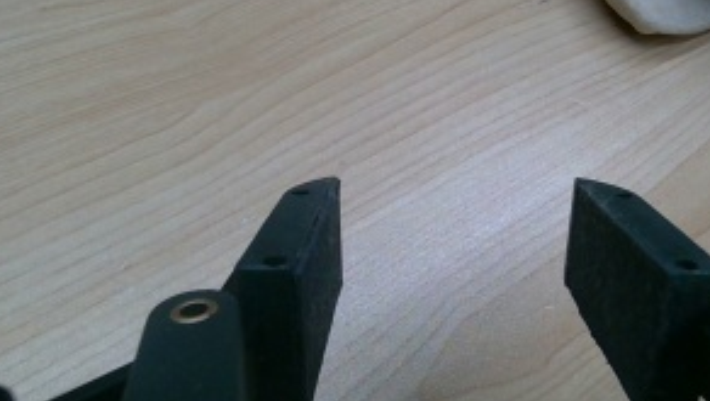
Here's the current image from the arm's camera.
lens-to-pixel (319,66) distance: 21.3cm
nearest to cam (pixel (292,241)|pixel (81,1)): pixel (292,241)
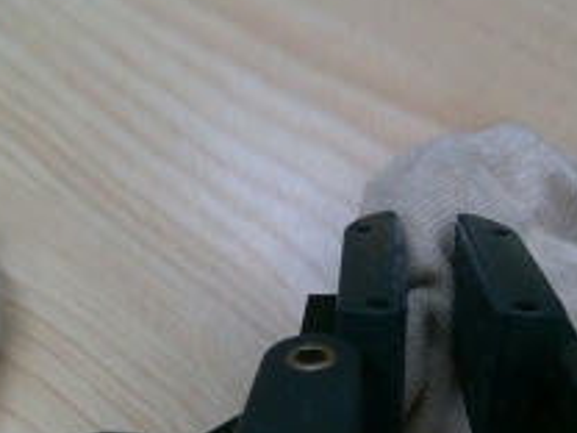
lens-to-pixel (48,353) distance: 12.3cm
nearest to cam (pixel (345,167)|pixel (450,159)): pixel (450,159)
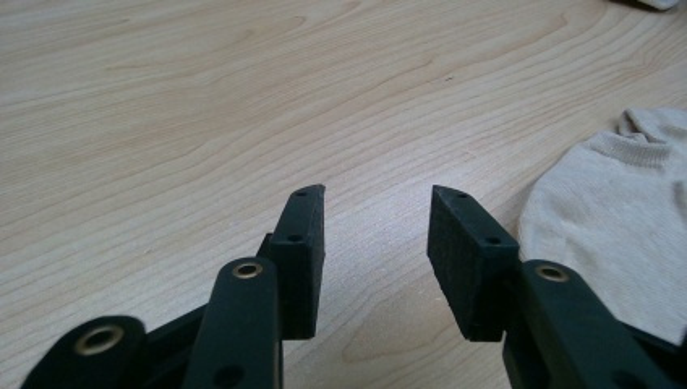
lens-to-pixel (410,234) distance: 16.2cm
nearest to cam (pixel (357,198)|pixel (632,111)): pixel (357,198)
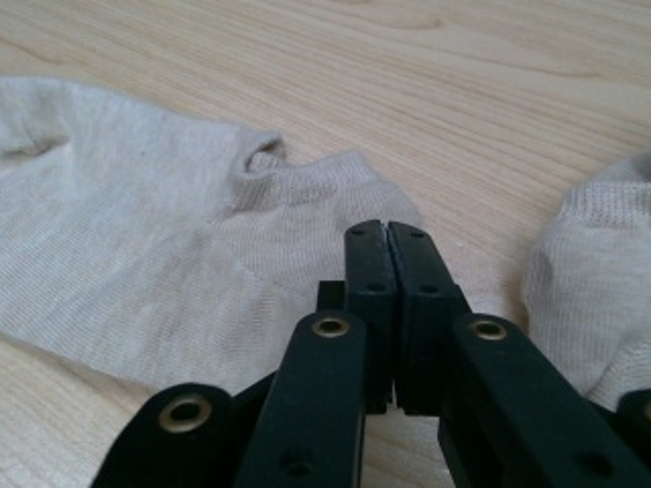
lens-to-pixel (501,33) distance: 17.9cm
nearest to cam (pixel (519,192)|pixel (255,371)): pixel (255,371)
